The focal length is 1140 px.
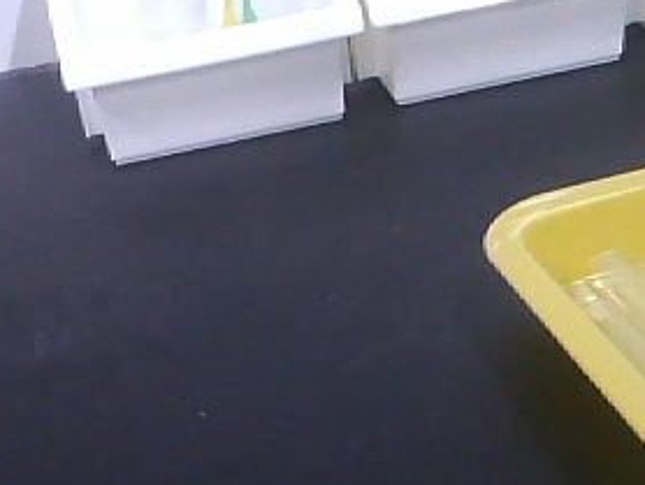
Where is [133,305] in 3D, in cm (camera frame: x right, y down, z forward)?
(-8.1, 2.7, 49.0)

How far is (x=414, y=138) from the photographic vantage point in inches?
23.61

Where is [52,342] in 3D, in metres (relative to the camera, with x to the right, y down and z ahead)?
(-0.112, 0.042, 0.472)

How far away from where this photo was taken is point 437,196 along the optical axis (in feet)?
1.77

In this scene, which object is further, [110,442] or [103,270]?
[103,270]

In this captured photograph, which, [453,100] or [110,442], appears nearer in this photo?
[110,442]

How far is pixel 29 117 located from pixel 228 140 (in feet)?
0.51

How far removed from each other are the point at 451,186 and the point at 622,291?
13.0 cm

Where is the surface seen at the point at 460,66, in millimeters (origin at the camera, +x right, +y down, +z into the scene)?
(75, -95, 631)

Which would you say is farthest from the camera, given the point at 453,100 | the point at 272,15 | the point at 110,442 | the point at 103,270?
the point at 272,15

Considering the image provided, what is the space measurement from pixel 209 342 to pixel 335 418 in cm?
7.8

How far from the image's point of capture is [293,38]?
585 mm

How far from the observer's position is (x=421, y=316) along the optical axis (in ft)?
1.47

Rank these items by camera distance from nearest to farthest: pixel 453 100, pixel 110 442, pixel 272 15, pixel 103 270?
pixel 110 442 → pixel 103 270 → pixel 453 100 → pixel 272 15

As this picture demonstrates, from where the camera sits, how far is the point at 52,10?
58.5cm

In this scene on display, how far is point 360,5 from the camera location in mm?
603

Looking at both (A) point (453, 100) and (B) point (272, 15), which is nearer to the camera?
(A) point (453, 100)

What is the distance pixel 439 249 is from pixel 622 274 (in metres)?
0.08

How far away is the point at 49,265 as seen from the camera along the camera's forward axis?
0.53m

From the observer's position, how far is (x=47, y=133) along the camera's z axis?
68.1 centimetres

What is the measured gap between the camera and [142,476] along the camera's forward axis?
0.39m

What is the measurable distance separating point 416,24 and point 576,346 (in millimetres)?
277

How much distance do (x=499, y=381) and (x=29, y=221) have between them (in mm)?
280
